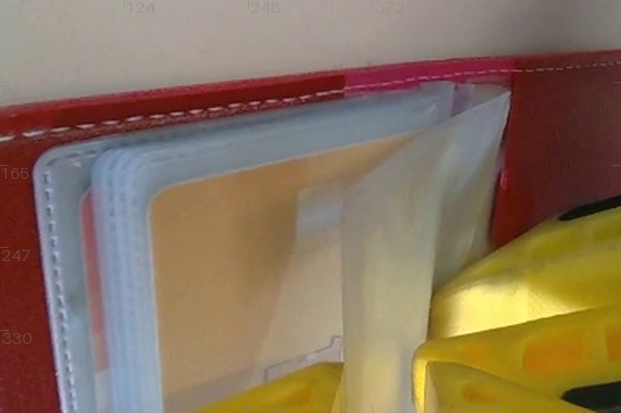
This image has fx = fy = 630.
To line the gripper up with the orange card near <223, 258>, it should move 2cm left and 2cm up.
